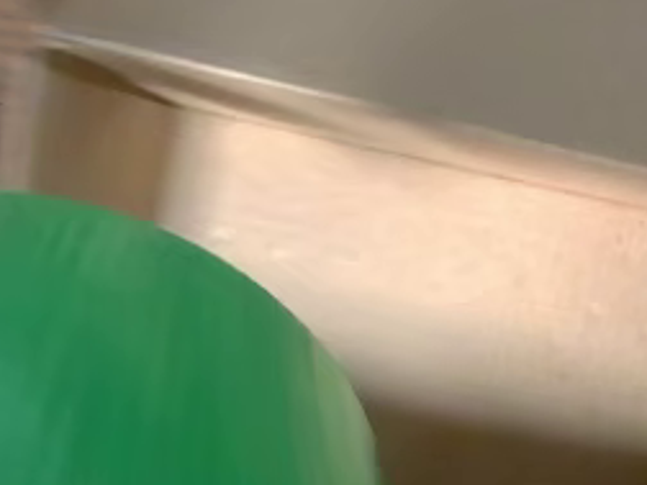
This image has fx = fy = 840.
Judging by eye, the spot at 139,483 is 6.2 centimeters from the camera.
Judging by eye, the spot at 142,34 is 17.4 centimeters from the camera.
Judging by eye, the spot at 91,399 is 6.7 centimeters from the camera.
